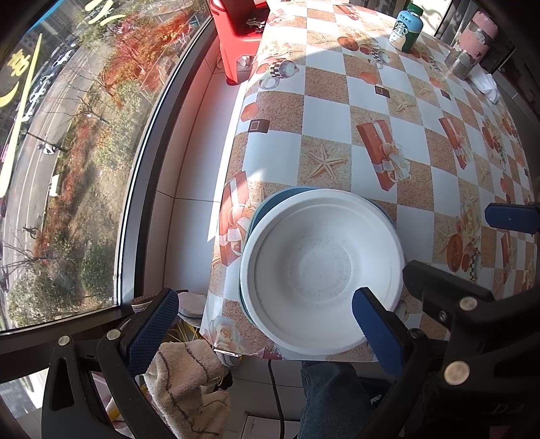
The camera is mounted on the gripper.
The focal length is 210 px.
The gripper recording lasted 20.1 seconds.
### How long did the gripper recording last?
The gripper recording lasted 20.1 seconds.

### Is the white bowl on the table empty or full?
The white bowl is empty.

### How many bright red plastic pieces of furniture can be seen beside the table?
There is one bright red plastic piece of furniture beside the table.

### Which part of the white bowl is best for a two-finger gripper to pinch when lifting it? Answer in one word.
Rim

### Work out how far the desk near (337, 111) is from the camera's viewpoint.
24.3 cm

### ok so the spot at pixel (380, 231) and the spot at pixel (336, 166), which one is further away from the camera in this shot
the spot at pixel (336, 166)

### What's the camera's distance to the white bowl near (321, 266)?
22.2 cm

